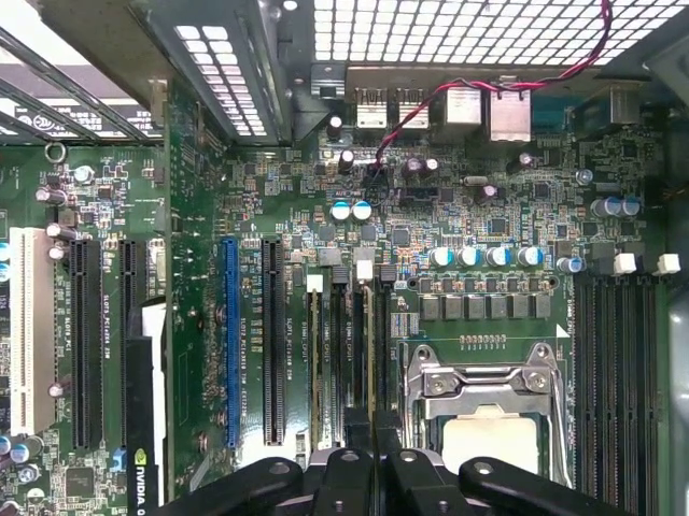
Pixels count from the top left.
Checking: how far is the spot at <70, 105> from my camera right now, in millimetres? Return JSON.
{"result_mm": 157}
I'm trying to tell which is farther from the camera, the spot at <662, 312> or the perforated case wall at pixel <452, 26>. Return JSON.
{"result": "spot at <662, 312>"}
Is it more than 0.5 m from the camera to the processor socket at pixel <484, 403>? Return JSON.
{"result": false}
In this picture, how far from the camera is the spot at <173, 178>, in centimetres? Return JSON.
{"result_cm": 12.4}
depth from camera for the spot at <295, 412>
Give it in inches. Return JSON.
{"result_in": 7.6}
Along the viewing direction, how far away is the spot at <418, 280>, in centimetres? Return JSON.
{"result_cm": 19.6}
